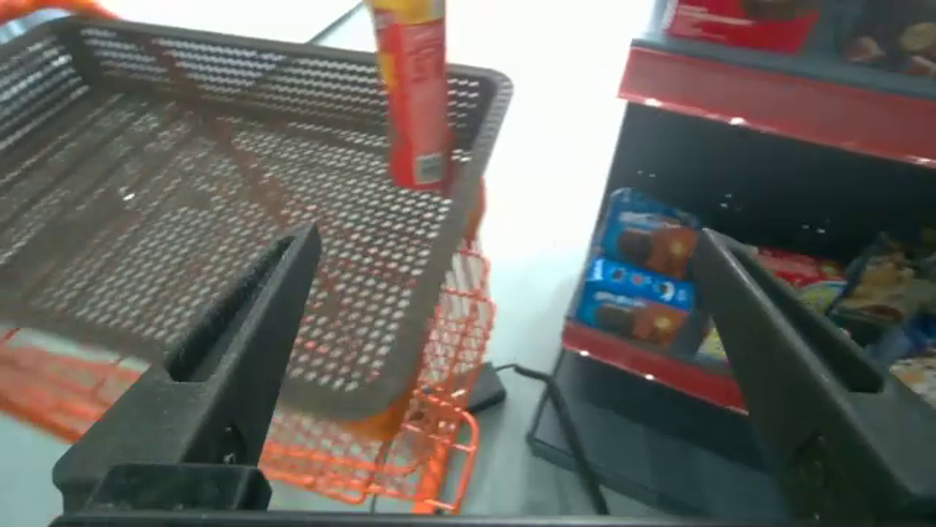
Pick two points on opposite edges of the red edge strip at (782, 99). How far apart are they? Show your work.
Actual size ~ 4.2 cm
Endpoints: (776, 134), (788, 75)
Size in pixels = sqrt((788 - 776)**2 + (134 - 75)**2) = 60 px
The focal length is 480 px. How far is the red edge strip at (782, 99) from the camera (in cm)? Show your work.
Depth = focal length * actual size / size in pixels = 480 * 4.2 / 60 = 33.6 cm
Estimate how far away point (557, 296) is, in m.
1.341
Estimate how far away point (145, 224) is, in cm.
44.1
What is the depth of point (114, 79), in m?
0.560
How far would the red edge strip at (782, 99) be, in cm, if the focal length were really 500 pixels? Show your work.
Depth = focal length * actual size / size in pixels = 500 * 4.2 / 60 = 35.0 cm
